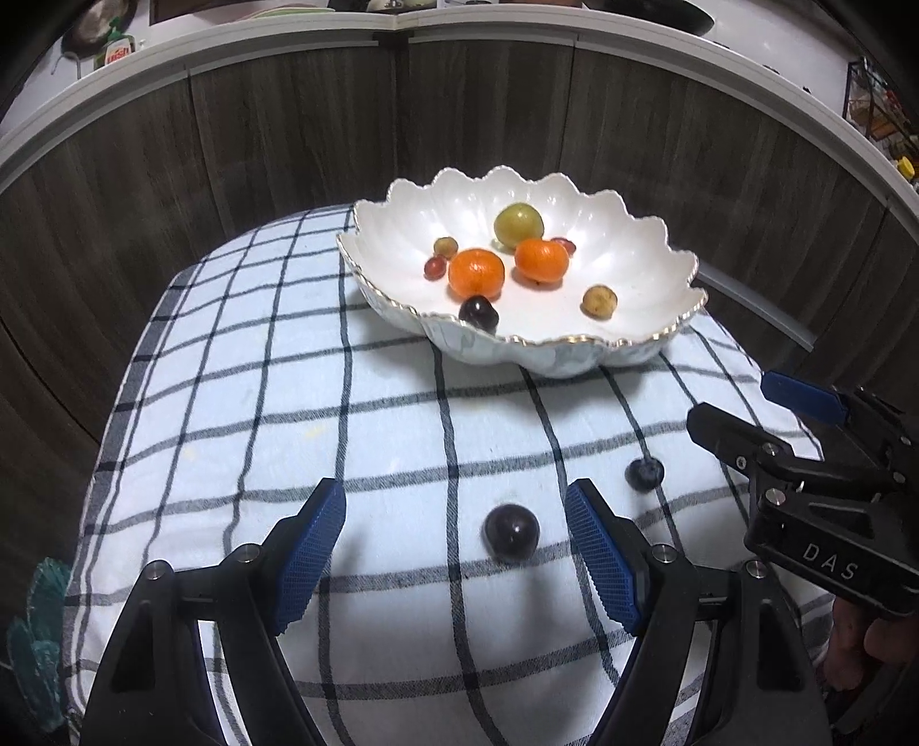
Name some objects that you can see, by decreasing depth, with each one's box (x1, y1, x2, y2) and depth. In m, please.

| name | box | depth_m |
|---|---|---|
| green plum | [494, 203, 545, 248] | 0.295 |
| white scalloped bowl | [337, 166, 707, 378] | 0.251 |
| dark purple grape | [458, 295, 499, 333] | 0.231 |
| dark purple grape | [624, 456, 665, 493] | 0.172 |
| dark purple grape | [484, 504, 540, 564] | 0.144 |
| checkered tablecloth | [63, 207, 819, 746] | 0.140 |

